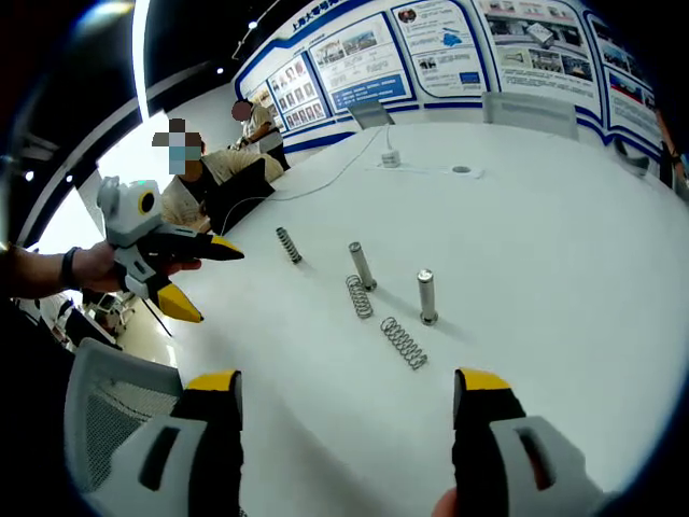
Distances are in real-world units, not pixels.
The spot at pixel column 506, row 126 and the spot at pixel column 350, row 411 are 40.0 inches apart.
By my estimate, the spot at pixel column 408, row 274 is 9.5 inches from the camera.
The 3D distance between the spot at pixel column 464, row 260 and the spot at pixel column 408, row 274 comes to 2.6 inches.
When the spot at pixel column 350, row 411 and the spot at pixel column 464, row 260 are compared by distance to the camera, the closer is the spot at pixel column 350, row 411.
